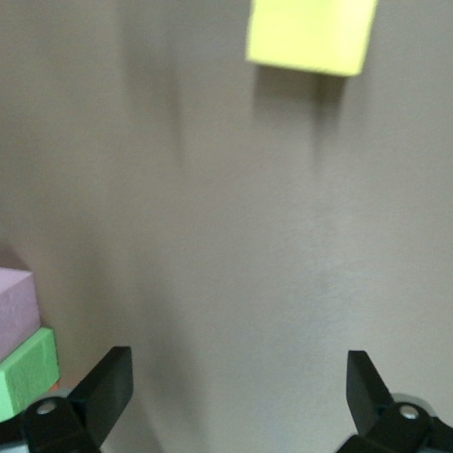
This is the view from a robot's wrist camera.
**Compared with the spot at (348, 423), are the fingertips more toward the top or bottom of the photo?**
Top

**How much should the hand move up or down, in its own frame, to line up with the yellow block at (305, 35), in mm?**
Up 157 mm

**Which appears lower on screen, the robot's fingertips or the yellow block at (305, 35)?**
The robot's fingertips

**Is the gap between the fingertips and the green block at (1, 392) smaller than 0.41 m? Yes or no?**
Yes

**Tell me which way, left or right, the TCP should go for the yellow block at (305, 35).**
Right

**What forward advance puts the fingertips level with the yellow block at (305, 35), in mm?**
30 mm

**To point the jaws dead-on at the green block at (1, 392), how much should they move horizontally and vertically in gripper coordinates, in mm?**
Left 207 mm; down 83 mm

